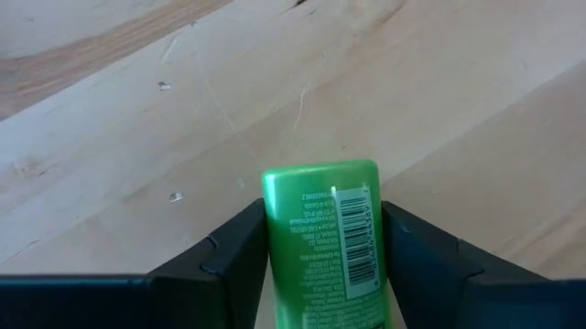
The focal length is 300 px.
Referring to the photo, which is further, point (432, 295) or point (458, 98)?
point (458, 98)

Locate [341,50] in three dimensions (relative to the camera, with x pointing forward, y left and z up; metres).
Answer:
(0.100, -0.016, 0.040)

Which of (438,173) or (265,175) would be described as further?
(438,173)

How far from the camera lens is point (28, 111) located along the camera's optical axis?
3.58 inches

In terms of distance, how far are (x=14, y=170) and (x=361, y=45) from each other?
11.8 centimetres

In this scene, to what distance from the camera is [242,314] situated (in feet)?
0.241

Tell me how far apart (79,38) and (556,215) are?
176mm

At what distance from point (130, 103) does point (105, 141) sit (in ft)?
0.047

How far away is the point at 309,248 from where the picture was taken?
3.06 inches

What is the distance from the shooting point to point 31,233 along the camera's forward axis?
0.294 ft

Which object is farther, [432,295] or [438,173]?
[438,173]

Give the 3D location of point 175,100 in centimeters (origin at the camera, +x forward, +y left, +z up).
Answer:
(9.5, 3.9, 2.1)

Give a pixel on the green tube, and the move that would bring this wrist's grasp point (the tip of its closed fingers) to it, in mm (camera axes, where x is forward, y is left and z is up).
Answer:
[322, 239], offset (-32, 3, 0)

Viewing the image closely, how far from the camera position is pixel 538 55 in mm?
108

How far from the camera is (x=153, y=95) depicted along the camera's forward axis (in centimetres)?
9.5

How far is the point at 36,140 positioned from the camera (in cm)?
9.1

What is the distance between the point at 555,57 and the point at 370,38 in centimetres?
7.1

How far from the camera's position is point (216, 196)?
0.318 ft
